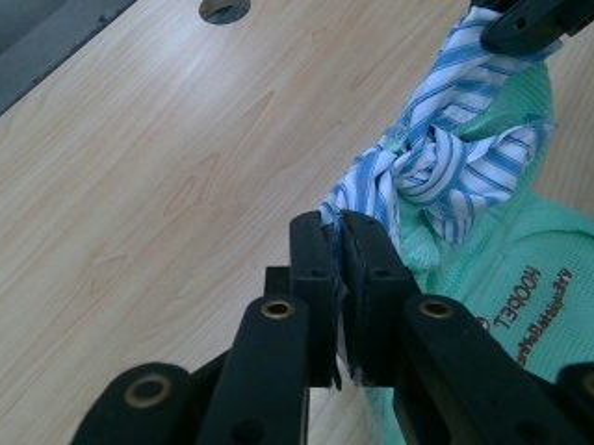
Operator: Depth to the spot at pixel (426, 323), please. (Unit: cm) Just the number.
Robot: 7
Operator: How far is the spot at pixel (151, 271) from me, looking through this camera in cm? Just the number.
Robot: 27
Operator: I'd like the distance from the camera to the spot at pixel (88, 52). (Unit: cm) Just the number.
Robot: 36
